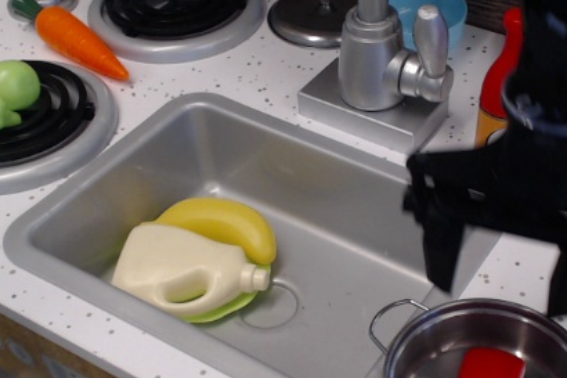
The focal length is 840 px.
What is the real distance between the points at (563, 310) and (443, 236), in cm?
6.7
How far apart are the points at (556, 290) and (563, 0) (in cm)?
13.7
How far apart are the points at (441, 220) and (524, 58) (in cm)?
8.0
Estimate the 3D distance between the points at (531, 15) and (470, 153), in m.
0.076
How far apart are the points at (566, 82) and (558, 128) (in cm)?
1.7
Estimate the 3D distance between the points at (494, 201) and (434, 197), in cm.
2.7
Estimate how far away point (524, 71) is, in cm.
30.2
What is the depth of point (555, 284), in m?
0.384
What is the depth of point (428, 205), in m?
0.348
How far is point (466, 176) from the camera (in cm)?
34.0
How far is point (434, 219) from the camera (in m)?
0.349
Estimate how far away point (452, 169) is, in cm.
34.2
